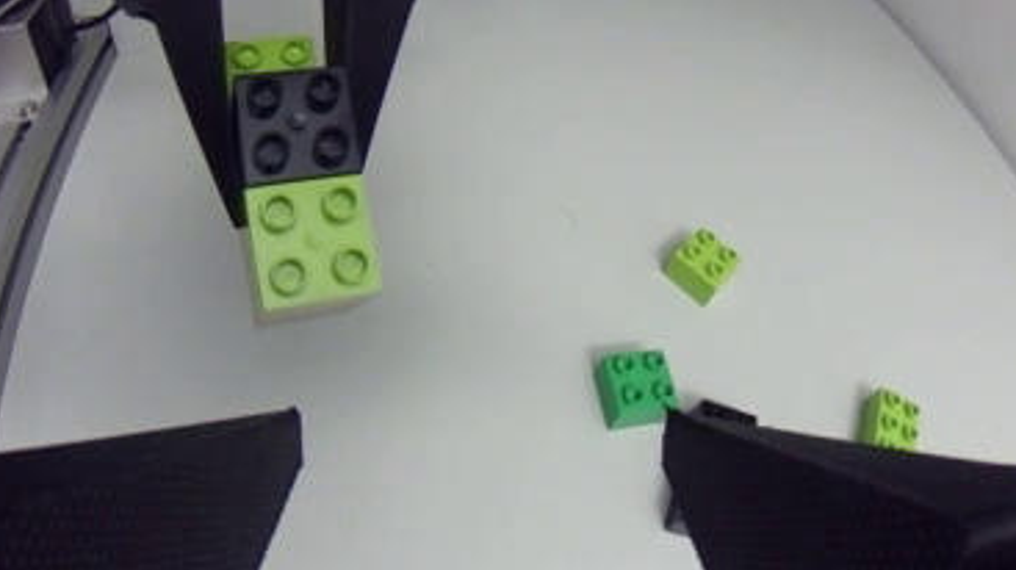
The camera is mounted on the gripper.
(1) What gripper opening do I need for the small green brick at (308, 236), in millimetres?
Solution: 31 mm.
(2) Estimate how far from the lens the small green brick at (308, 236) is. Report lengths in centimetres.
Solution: 15.1 cm.
